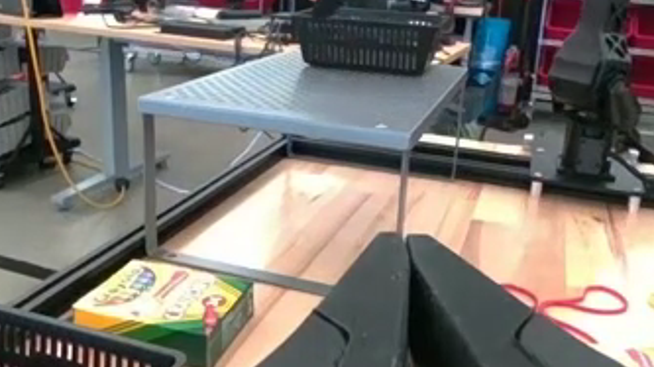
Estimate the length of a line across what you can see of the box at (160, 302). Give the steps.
Physical size ≈ 10.1 cm
Edge pixels: (104, 281), (238, 331)
Size in the image = sqrt((238 - 104)^2 + (331 - 281)^2) = 143 px
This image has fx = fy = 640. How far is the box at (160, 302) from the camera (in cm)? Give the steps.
Distance = focal length * physical size / size in the image = 640 * 10.1 / 143 = 45.2 cm
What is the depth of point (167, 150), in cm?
327.7
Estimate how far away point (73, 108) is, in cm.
338.6
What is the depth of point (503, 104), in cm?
338.1
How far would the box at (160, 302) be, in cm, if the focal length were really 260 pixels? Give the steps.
Distance = focal length * physical size / size in the image = 260 * 10.1 / 143 = 18.4 cm
